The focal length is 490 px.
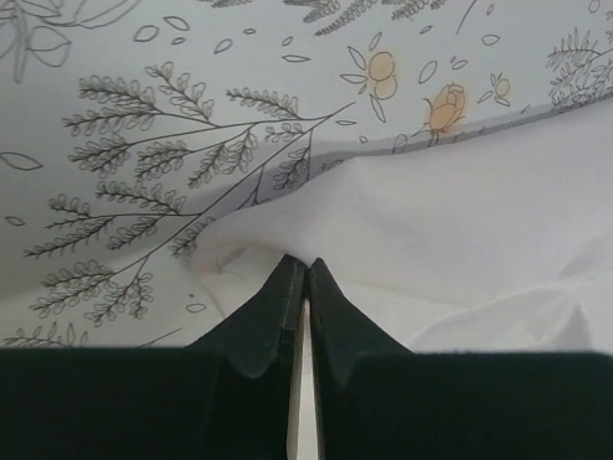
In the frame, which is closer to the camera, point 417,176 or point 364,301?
point 417,176

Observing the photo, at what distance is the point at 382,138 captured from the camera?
179 mm

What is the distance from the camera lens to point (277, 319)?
9.4 cm

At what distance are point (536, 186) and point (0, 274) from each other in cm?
22.3

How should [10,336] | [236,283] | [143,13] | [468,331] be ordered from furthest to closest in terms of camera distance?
1. [468,331]
2. [236,283]
3. [10,336]
4. [143,13]

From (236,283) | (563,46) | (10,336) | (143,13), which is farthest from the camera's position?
(563,46)

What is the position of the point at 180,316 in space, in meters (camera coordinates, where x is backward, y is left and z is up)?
(-0.175, 0.045, -0.031)

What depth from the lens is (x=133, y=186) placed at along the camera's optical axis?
0.473 feet

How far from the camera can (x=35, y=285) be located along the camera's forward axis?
0.475 feet

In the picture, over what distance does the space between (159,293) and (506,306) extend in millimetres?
194

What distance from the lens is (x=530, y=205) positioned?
0.782 ft

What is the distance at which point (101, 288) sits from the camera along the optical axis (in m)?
0.15

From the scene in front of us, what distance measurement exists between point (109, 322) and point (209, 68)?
0.293 ft

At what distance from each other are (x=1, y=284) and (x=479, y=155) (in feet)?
0.59

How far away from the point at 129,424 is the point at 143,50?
0.12 meters

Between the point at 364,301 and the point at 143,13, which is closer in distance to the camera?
the point at 143,13

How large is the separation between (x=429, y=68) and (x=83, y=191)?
0.408 ft

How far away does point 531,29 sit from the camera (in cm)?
18.9

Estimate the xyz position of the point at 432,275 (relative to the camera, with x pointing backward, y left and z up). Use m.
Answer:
(-0.226, -0.058, -0.021)

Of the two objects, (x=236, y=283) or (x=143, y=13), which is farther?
(x=236, y=283)

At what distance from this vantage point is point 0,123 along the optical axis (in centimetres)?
12.0

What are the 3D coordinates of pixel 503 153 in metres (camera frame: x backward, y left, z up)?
(-0.212, -0.087, 0.034)

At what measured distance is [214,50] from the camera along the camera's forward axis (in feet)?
0.45
